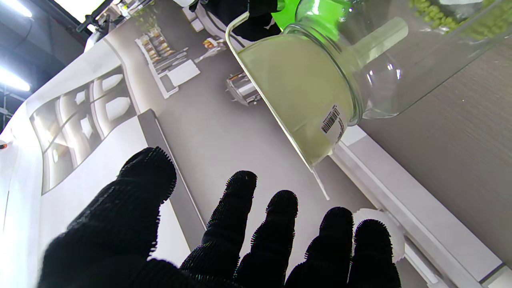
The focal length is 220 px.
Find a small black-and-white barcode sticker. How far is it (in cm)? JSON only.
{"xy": [333, 126], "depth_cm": 14.4}
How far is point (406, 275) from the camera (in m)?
0.390
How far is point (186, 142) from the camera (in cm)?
58.4
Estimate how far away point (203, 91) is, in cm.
64.1
